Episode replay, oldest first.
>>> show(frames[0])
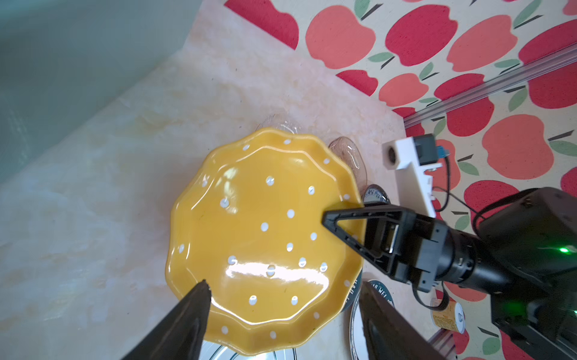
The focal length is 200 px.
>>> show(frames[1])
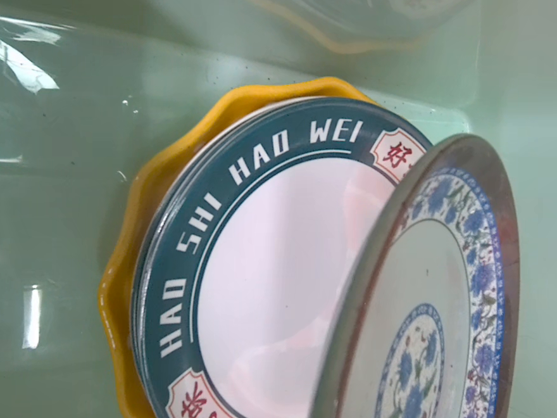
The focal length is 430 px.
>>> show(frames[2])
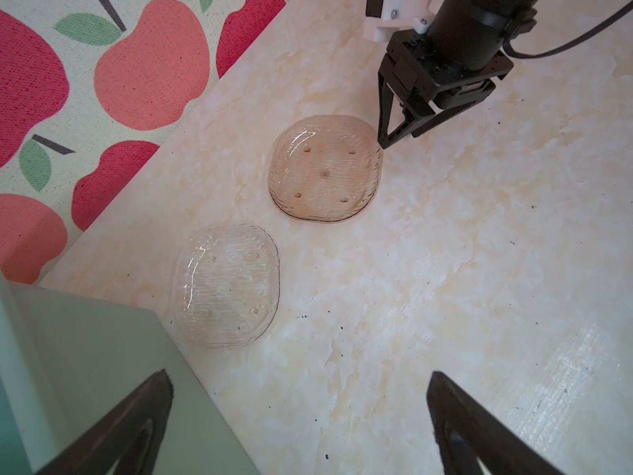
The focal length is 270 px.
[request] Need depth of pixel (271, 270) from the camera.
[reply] about 335 mm
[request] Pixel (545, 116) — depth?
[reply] about 331 mm
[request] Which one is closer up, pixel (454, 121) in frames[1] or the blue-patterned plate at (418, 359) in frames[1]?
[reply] the blue-patterned plate at (418, 359) in frames[1]
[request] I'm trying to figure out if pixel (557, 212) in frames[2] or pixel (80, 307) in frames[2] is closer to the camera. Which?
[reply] pixel (80, 307) in frames[2]
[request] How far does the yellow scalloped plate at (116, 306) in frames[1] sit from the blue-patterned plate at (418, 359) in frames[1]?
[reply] about 119 mm
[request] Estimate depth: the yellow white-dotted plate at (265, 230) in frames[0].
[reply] about 202 mm
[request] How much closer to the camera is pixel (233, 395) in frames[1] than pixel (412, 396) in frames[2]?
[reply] 77 mm
